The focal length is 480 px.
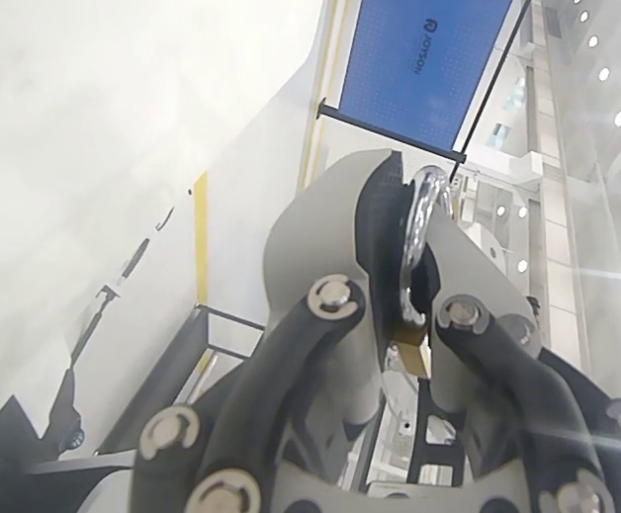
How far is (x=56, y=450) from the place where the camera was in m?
1.009

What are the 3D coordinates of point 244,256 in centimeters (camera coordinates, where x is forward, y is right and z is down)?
(306.9, -39.5, -0.5)

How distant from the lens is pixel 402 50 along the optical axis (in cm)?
296.6

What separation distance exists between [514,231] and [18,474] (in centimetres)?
721.7

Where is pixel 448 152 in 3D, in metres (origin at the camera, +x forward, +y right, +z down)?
(3.341, 1.004, -0.761)

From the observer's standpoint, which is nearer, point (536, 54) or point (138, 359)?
point (138, 359)

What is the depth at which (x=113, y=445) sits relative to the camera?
7.025ft

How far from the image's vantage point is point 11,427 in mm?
860

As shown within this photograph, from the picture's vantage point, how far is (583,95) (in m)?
6.906

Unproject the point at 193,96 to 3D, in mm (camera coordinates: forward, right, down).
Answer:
(372, -89, -122)

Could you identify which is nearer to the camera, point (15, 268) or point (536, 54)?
point (15, 268)

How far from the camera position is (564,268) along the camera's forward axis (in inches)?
255.96

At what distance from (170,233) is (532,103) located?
7.192 metres

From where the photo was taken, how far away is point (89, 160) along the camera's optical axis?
286 millimetres

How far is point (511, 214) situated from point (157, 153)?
7.564 m

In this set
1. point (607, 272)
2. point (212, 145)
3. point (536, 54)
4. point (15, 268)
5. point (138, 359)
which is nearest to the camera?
point (15, 268)

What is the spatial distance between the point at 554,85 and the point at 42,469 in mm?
8572

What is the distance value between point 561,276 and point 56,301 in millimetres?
7214

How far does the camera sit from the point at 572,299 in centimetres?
631.8

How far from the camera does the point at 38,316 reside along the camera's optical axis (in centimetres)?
30.9

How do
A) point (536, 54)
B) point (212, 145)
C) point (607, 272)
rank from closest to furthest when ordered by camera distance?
point (212, 145)
point (607, 272)
point (536, 54)

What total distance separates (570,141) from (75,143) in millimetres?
8149
